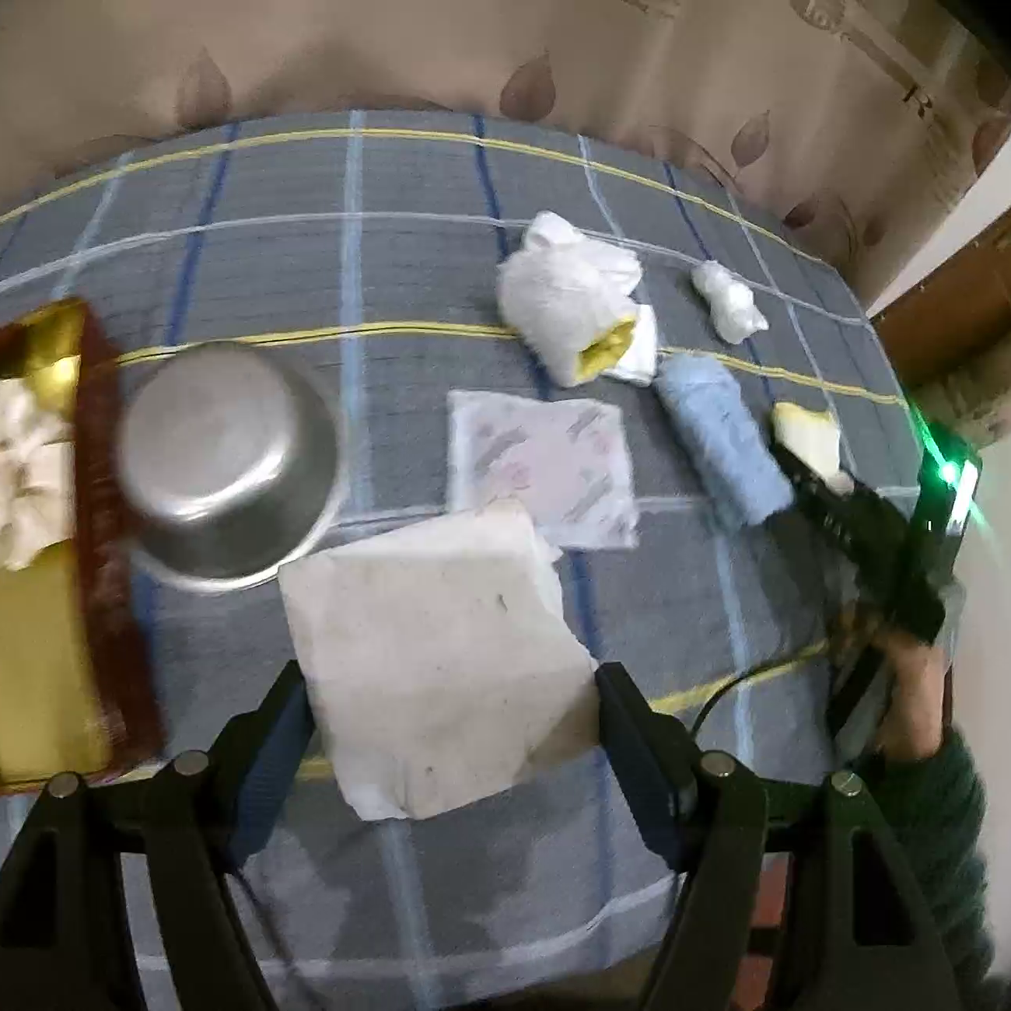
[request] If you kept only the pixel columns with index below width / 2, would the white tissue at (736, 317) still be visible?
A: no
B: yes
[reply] A
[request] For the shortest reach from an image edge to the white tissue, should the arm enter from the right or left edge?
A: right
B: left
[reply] A
